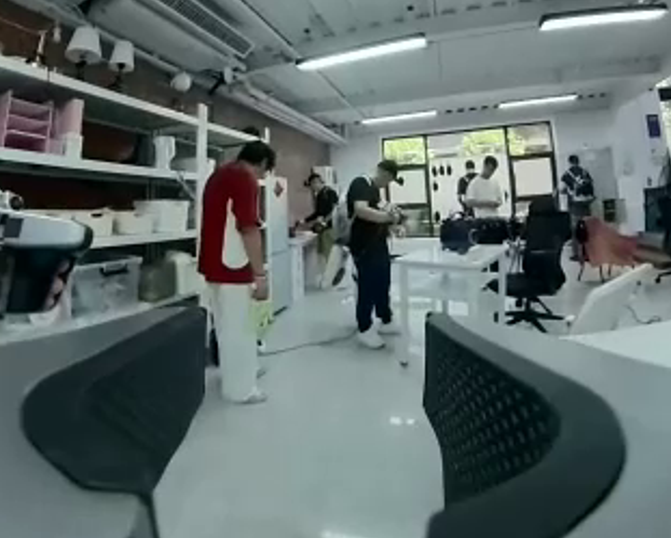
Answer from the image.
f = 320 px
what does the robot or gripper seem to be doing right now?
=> no clear task is visible, as the gripper looks empty and just faces a room with people in it.
State how much farther from the camera the surface at (x=540, y=243) is than the red shirt located at (x=236, y=256). (Unit: feet) Round it. Digits only.
=> 3
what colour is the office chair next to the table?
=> black
As seen in the photo, which lies farther from the camera: the surface at (x=501, y=50) or the surface at (x=115, y=160)?
=> surface at (x=501, y=50)
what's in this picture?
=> a bright indoor workspace with several people standing around, white shelves full of containers on the left, and tables and office chairs on the right.
